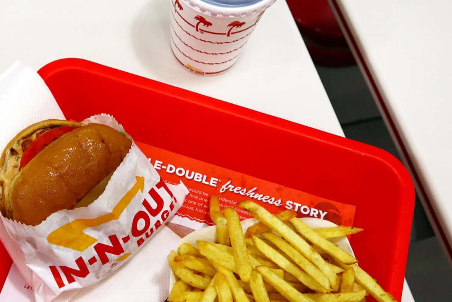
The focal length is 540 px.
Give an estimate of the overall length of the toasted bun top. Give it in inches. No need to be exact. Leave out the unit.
4
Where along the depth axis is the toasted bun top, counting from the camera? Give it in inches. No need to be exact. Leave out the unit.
15
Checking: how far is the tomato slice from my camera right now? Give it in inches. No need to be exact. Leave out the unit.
17
